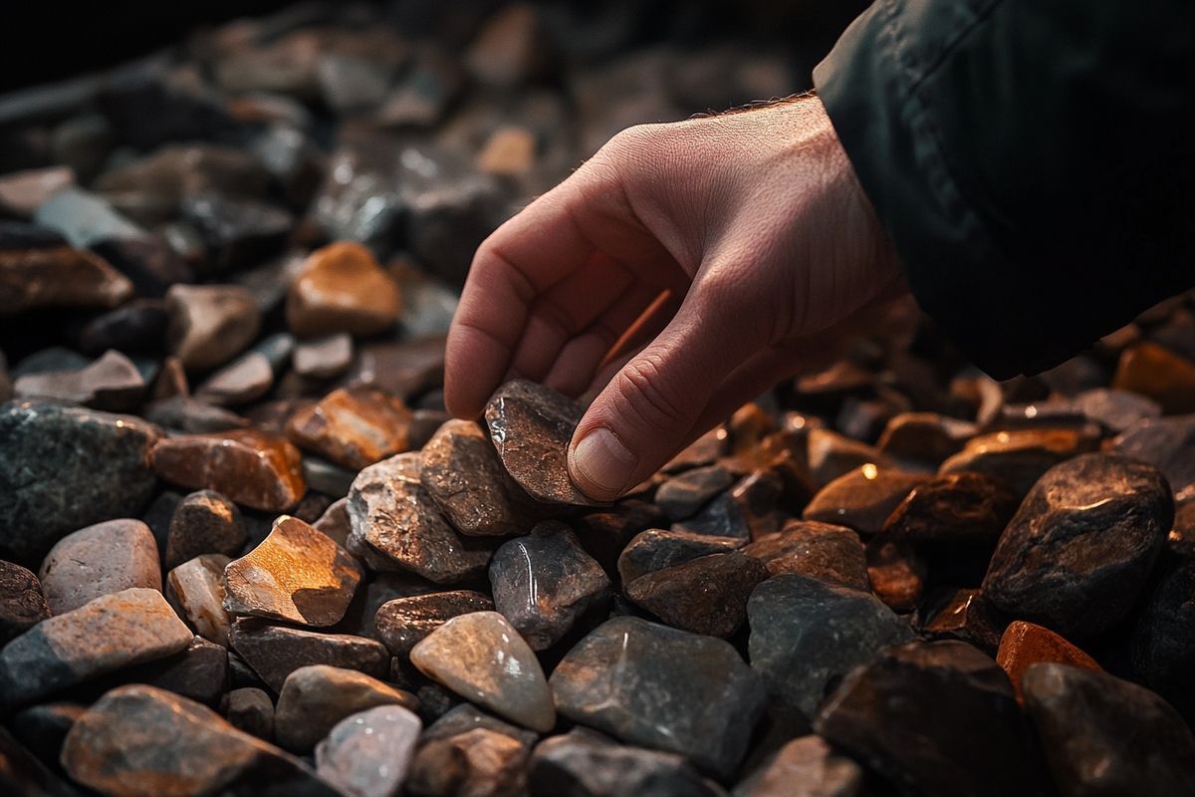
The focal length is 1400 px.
[INFO] Euclidean the angular rock fragment at pixel column 663, row 692–the reddish brown rock at pixel column 234, row 466 (centimeters): 16.6
[INFO] the angular rock fragment at pixel column 663, row 692 range from camera (centimeters): 35.7
[INFO] nearer to lens (the point at column 634, row 282 / the point at column 1074, row 540): point at column 1074, row 540
[INFO] the reddish brown rock at pixel column 234, row 466 z distance from camera (centimeters): 44.2
[INFO] closer to camera (the point at column 572, row 364 vs the point at column 484, row 552): point at column 484, row 552
[INFO] the point at column 634, row 282 distance from the point at column 572, row 364 (centimeters): 3.6
[INFO] Euclidean distance the point at column 484, row 552 to the point at column 1074, row 540 (centimeters): 16.9
